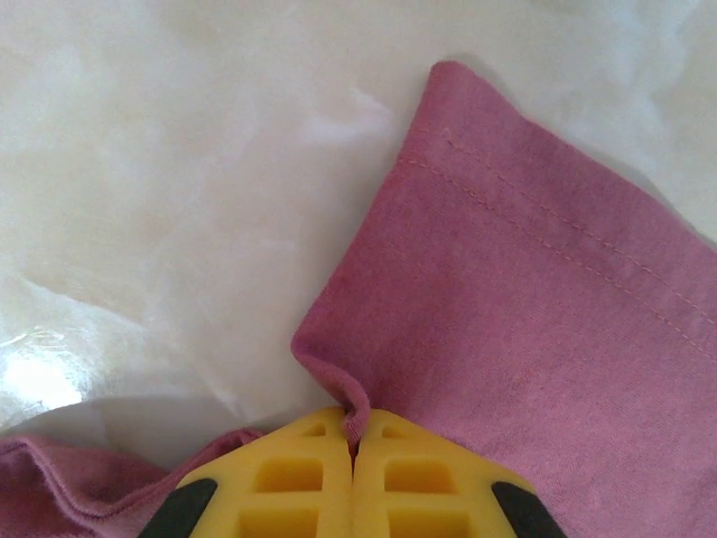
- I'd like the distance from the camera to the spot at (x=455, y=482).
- 66 millimetres
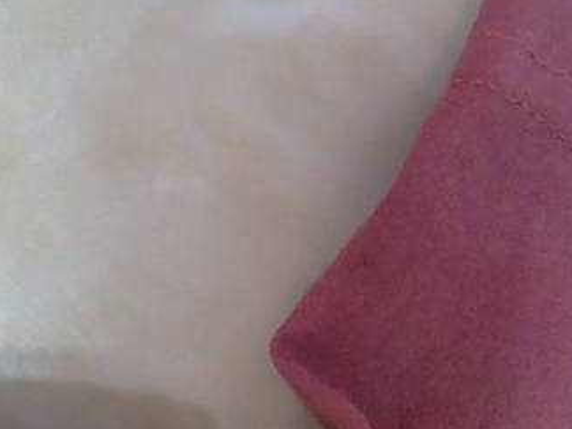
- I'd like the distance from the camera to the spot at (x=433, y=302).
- 93 millimetres
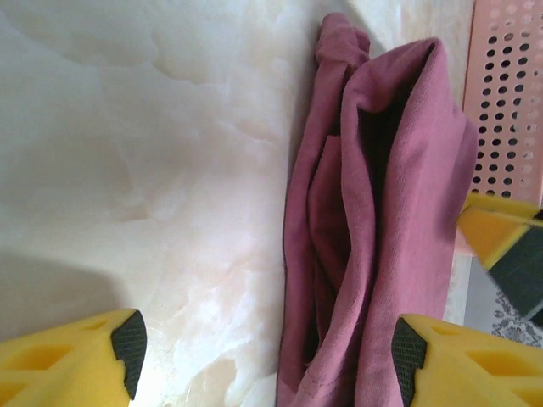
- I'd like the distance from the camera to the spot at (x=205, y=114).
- 112 millimetres
